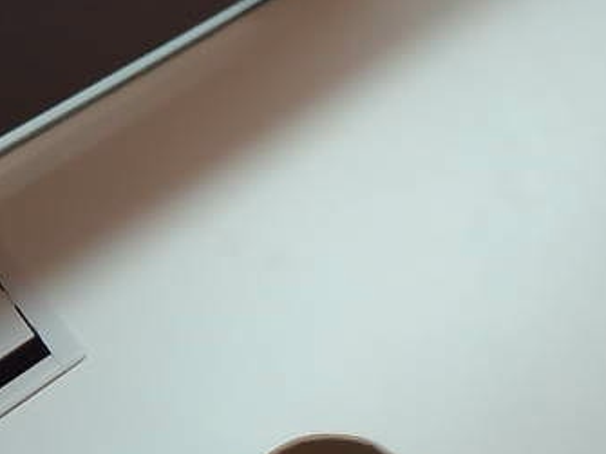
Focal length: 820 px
How far away from the viewer does point column 523, row 368 sit?
(a) 0.05 m (b) 0.41 m (c) 0.20 m (d) 0.10 m
b
Point column 424, row 227 is how far from the camera?
(a) 0.17 m (b) 0.46 m (c) 0.28 m
b
what depth is point column 319, row 85 at
(a) 0.25 m (b) 0.53 m
b
Would you say point column 337, row 129 sits under 0.9 m away from the camera?
(a) No (b) Yes
b
I want to know how far point column 436, row 248 is from the camera.
(a) 0.45 m (b) 0.87 m
a
Let me check the distance from point column 246, row 17 to point column 523, row 368.
(a) 0.31 m (b) 0.15 m
a
